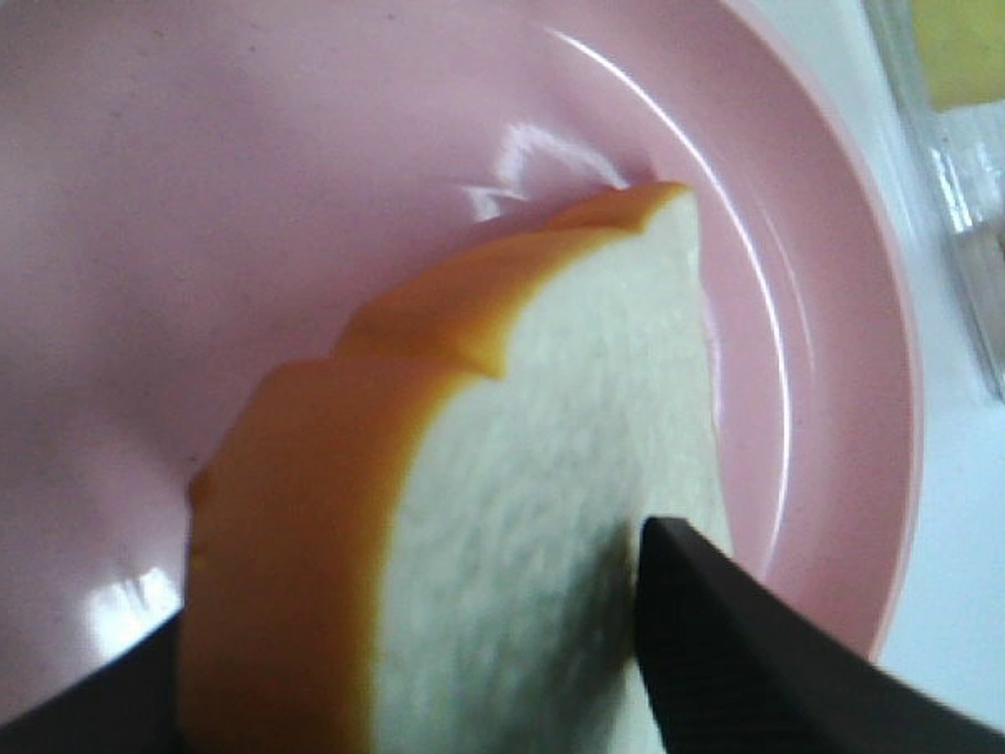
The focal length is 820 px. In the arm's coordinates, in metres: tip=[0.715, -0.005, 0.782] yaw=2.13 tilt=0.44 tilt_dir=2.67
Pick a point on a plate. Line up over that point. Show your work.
Plate: at (183, 183)
Spot straight below the gripper: (469, 577)
Error right in the picture ≈ -0.035 m
Error up in the picture ≈ 0.057 m
Picture right, in the arm's axes = (cos(yaw), sin(yaw)) = (cos(2.13), sin(2.13)) = (-0.531, 0.848)
Picture up, in the arm's axes = (-sin(yaw), cos(yaw)) = (-0.848, -0.531)
Move = error right · picture right + error up · picture up = -0.035 · (-0.531, 0.848) + 0.057 · (-0.848, -0.531) = (-0.030, -0.060) m
Goal = tip + move = (0.715, -0.005) + (-0.030, -0.060) = (0.685, -0.065) m
Distance to move = √((-0.030)² + (-0.060)²) = 0.067 m
Lined up to begin with (within 0.02 m)? 0.067 ≥ 0.02, so no
